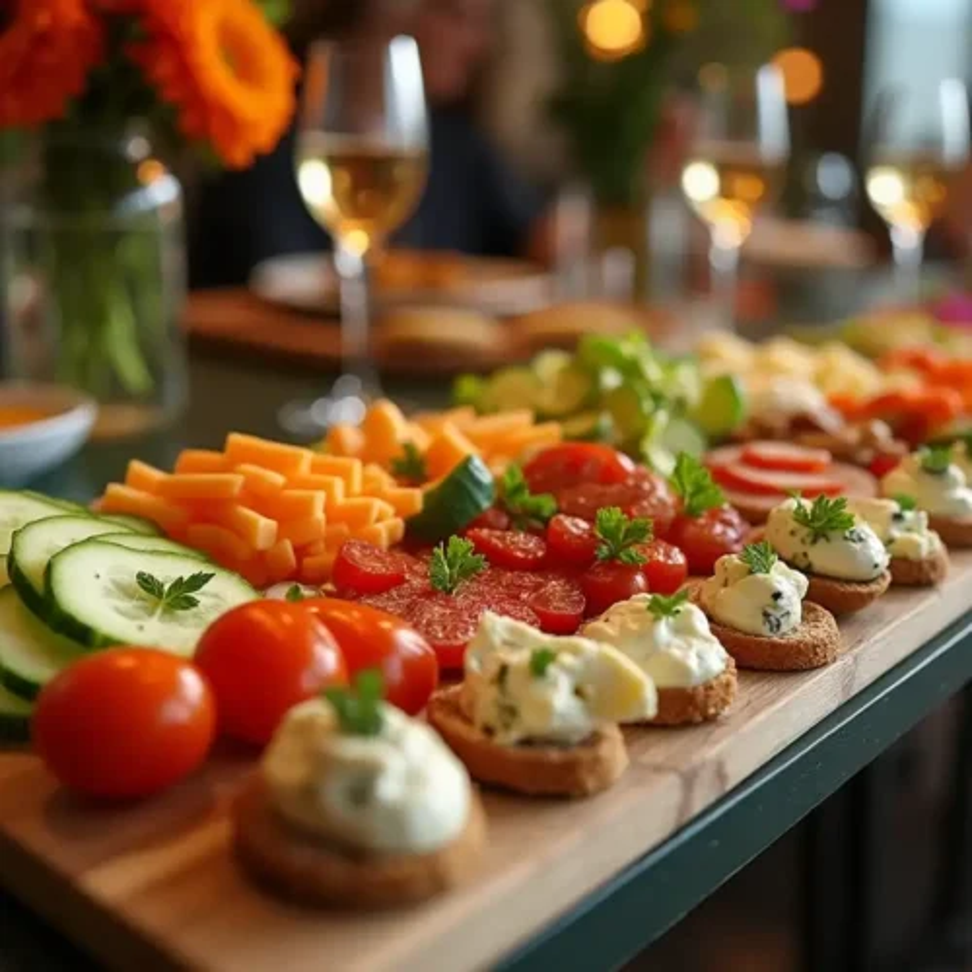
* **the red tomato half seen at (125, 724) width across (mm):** 36
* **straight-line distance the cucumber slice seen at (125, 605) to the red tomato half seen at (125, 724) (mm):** 74
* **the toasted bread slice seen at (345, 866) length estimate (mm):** 52
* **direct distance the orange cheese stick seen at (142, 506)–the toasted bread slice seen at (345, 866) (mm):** 213
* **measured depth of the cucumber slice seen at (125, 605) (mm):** 571
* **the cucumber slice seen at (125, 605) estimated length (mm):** 55
